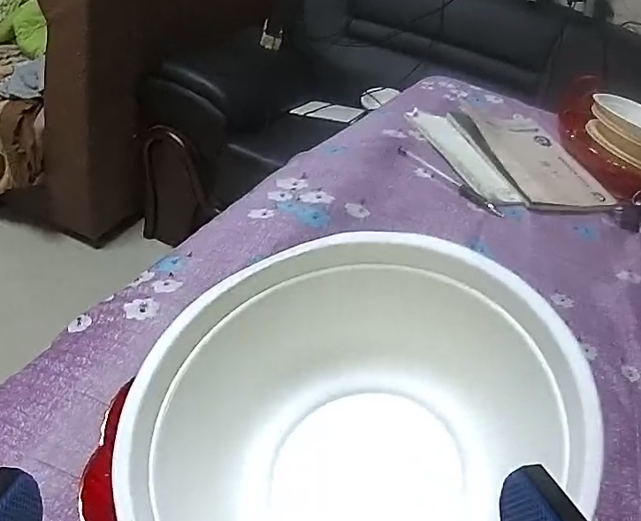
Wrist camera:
Q1. What's the depth to the spot at pixel <348, 38> (millimetres)? No need to be exact. Leave out the unit.
A1. 1594

Q2. is the spot at pixel <238, 230> more distant from the lens than the spot at pixel <522, 517>
(Y/N)
A2. Y

Q3. What's the 3D distance the spot at pixel <64, 266> to the spot at pixel <522, 517> (millimetres)? No need to be exact. Leave out the unit.
A3. 1583

Q4. Quick one: depth of the spot at pixel <515, 240> (millimetres)? No need to be exact. Leave out the unit.
A4. 470

Q5. depth of the spot at pixel <24, 72>
I need it in millimetres. No need to be exact. Leave out the unit.
A5. 1498

Q6. What is the depth value of the spot at pixel <80, 35> (millimetres)? No need to be exact. Leave out the unit.
A6. 1138

Q7. How far would I have to move to get from the spot at pixel <80, 35> to the spot at pixel <238, 230> in a straight line (millimetres)? No need to be exact. Leave out the unit.
A7. 1032

Q8. How far off is the spot at pixel <64, 266> from whoever took this picture (millimetres)? No need to be exact. Leave out the unit.
A8. 1469

